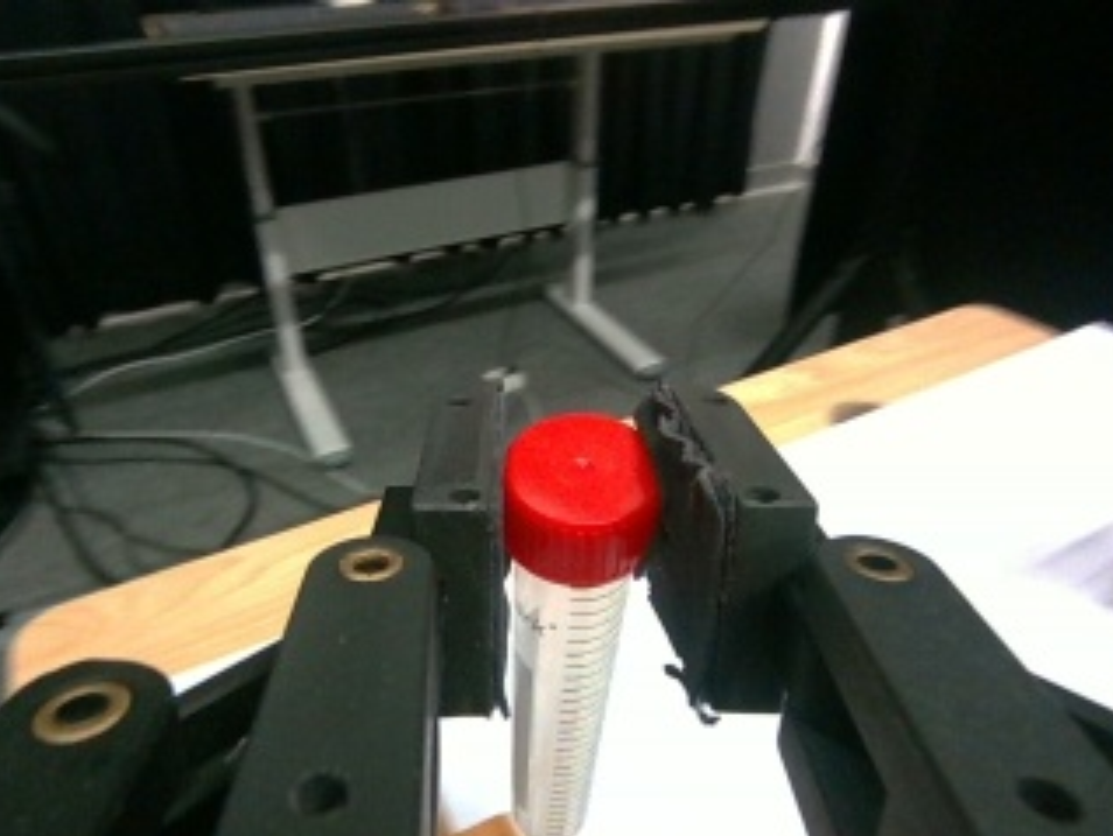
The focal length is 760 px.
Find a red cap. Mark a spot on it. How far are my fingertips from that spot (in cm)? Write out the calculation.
Where the fingertips would meet: pixel (572, 471), depth: about 11.4 cm
Red cap: pixel (582, 498), depth: about 8.1 cm
Forward = object depth - fingertip depth = 8.1 - 11.4 = -3.3 cm
Right of the fingertips: about -0.2 cm
Down from the fingertips: about 0.1 cm
Distance = sqrt(forward^2 + right^2 + down^2) = sqrt((-3.3)^2 + (-0.2)^2 + 0.1^2) = 3.3 cm
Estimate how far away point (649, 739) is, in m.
0.321
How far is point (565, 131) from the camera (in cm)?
208.3
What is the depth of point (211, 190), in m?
1.900
